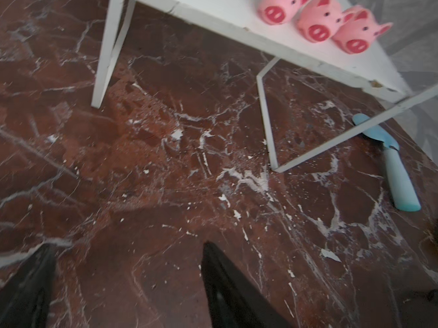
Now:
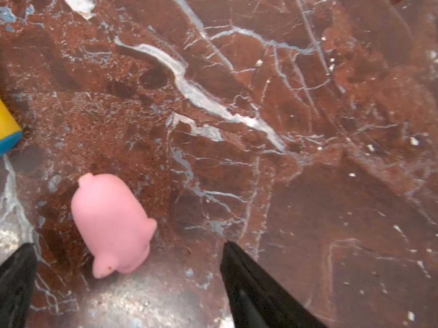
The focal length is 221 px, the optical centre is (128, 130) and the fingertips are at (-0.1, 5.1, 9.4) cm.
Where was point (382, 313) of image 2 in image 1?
[184, 282]
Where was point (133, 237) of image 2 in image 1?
out of view
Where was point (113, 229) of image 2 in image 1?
out of view
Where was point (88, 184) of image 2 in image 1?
out of view
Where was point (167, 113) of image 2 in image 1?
out of view
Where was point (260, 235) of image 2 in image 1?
[83, 310]
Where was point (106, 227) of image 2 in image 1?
out of view
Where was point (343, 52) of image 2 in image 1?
[80, 159]
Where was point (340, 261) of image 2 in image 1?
[142, 276]
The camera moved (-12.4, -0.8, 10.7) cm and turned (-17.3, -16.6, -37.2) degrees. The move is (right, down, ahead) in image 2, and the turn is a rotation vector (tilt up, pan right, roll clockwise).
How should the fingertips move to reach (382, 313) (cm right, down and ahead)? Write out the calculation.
Same point in image 1: (184, 282)
Lens distortion: small
Corrected for the turn = (184, 282) rotated by (17.3, 16.6, 37.2) degrees = (162, 228)
Disparity in x = 162 − 382 = -220 px
Pixels from centre = 162 − 128 = 34 px
Depth = (focal length × move right − pixels from centre × move ahead) ÷ disparity = (221 × (-12.4) − 34 × 10.7) ÷ (-220) = (-2740.4 − 363.8) ÷ (-220) = -3104.2 ÷ (-220) = 14.1 cm
Right of the camera ≈ 16.3 cm
Down from the camera ≈ 10.9 cm
Offset = (right, down, depth) − fingertips = (16.3, 10.9, 14.1) − (-0.1, 5.1, 9.4) = (16.4, 5.8, 4.7) cm
If I closed now, would that point be between the fingertips? no
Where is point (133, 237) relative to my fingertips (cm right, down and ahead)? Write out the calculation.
Same point in image 1: out of view, so can't triangulate
Estimated depth ≈ 9.8 cm
Right of the camera ≈ 0.2 cm
Down from the camera ≈ 4.4 cm
Offset = (right, down, depth) − fingertips = (0.2, 4.4, 9.8) − (-0.1, 5.1, 9.4) = (0.3, -0.7, 0.4) cm
If I closed now, would that point be between the fingertips? maybe
